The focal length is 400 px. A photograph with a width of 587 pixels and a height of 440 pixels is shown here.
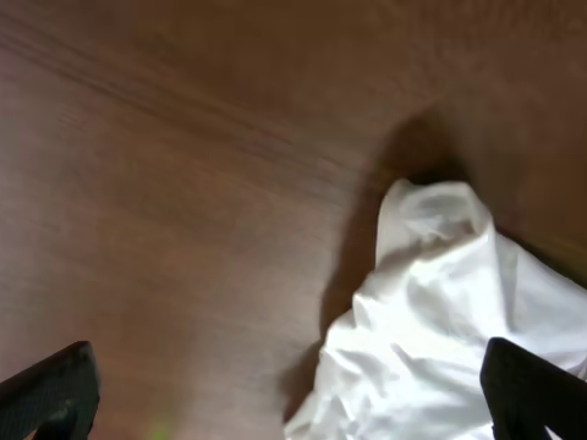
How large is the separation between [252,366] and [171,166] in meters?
0.16

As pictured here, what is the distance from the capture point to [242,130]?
19.4 centimetres

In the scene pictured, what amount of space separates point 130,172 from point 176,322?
10.4cm

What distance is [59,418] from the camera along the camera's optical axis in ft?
0.27

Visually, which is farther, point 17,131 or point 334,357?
point 334,357

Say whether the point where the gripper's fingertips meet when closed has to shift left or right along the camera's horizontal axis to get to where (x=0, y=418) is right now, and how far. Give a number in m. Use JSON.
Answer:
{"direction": "left", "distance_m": 0.047}

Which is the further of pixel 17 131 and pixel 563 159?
pixel 563 159

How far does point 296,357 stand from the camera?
0.28 m

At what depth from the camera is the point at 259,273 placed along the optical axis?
239 millimetres

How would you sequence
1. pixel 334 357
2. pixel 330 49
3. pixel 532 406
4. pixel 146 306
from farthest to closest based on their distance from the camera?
1. pixel 334 357
2. pixel 146 306
3. pixel 330 49
4. pixel 532 406

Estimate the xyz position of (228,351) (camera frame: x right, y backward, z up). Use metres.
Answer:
(-0.045, -0.271, -0.090)

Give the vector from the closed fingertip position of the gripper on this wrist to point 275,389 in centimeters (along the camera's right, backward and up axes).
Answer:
(-1.2, -20.3, -9.3)

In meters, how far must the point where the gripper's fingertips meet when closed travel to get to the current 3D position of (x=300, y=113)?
0.13

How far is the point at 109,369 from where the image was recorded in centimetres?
26.6

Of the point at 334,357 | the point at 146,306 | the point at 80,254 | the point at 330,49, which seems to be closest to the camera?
the point at 330,49

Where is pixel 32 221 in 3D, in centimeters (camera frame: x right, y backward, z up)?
(-13.6, -20.5, -0.1)

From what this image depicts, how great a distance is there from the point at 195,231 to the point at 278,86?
90 mm

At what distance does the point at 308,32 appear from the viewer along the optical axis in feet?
0.57

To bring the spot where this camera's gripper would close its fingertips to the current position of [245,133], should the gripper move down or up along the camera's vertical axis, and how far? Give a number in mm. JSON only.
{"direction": "up", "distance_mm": 76}

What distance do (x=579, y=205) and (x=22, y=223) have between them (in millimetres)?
319

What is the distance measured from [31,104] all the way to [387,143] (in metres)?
0.17

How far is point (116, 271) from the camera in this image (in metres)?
0.23

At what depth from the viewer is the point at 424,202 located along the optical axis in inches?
8.43

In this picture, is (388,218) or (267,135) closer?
(267,135)

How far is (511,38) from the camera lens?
186mm

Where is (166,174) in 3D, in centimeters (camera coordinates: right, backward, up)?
(-6.4, -20.0, 2.3)

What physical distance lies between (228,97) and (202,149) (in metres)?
0.03
